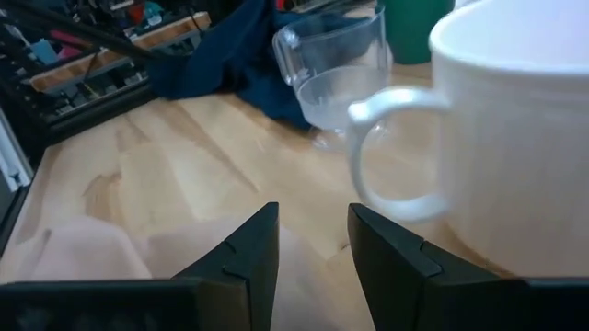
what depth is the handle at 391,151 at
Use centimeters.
20.4 cm
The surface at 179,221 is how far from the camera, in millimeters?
207 mm
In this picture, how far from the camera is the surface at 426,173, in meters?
0.178 m
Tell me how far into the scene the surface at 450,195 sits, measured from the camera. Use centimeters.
11.7 cm
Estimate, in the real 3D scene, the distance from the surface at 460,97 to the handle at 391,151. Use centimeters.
11.8 cm
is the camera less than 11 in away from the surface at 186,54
no
